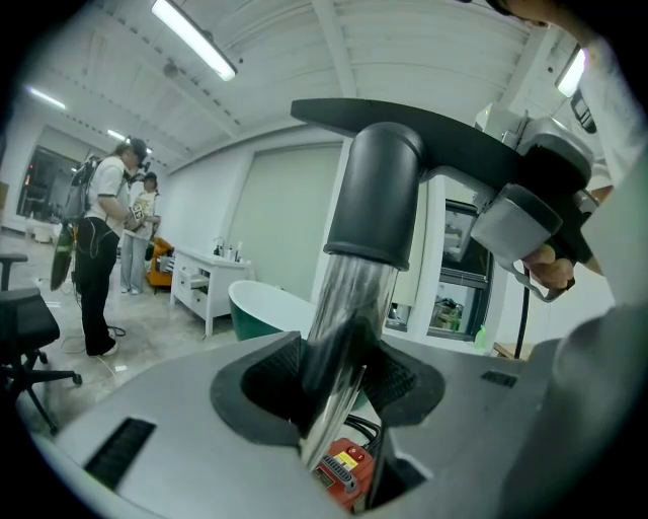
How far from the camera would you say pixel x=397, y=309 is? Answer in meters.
1.5 m.
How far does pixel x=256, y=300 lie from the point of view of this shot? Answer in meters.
1.2 m.
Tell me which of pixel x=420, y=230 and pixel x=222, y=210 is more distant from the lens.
Pixel x=222, y=210.
